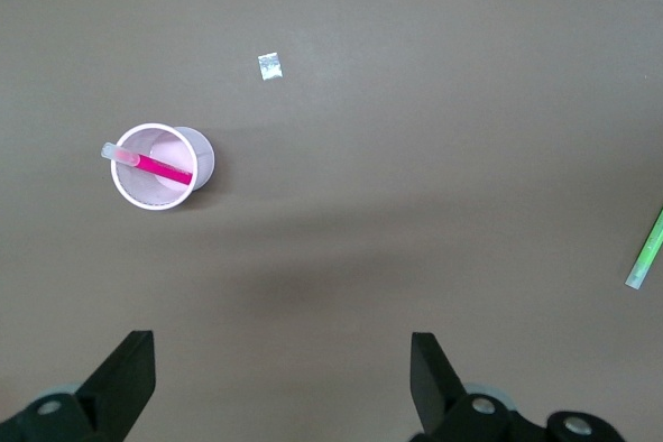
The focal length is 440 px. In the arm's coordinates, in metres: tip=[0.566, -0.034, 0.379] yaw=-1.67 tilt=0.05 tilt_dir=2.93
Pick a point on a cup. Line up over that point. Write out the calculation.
Cup: pixel (187, 141)
Spot straight below the gripper: (305, 184)
Gap right in the image ≈ -0.117 m
Gap up in the image ≈ 0.062 m
Image right, in the arm's axes = (cos(yaw), sin(yaw)) = (cos(-1.67), sin(-1.67)) = (-0.099, -0.995)
Image up, in the arm's axes = (-sin(yaw), cos(yaw)) = (0.995, -0.099)
Move = gap right × image right + gap up × image up = -0.117 × (-0.099, -0.995) + 0.062 × (0.995, -0.099) = (0.073, 0.110) m
Target = tip + move = (0.566, -0.034) + (0.073, 0.110) = (0.639, 0.076) m
Distance to move = √(0.073² + 0.110²) = 0.132 m
Lined up to begin with (within 0.02 m)? 0.132 ≥ 0.02, so no
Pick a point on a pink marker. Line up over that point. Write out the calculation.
Pink marker: pixel (114, 153)
Spot straight below the gripper: (305, 184)
Gap right in the image ≈ -0.187 m
Gap up in the image ≈ 0.053 m
Image right, in the arm's axes = (cos(yaw), sin(yaw)) = (cos(-1.67), sin(-1.67)) = (-0.099, -0.995)
Image up, in the arm's axes = (-sin(yaw), cos(yaw)) = (0.995, -0.099)
Move = gap right × image right + gap up × image up = -0.187 × (-0.099, -0.995) + 0.053 × (0.995, -0.099) = (0.071, 0.181) m
Target = tip + move = (0.566, -0.034) + (0.071, 0.181) = (0.637, 0.147) m
Distance to move = √(0.071² + 0.181²) = 0.194 m
Lined up to begin with (within 0.02 m)? 0.194 ≥ 0.02, so no
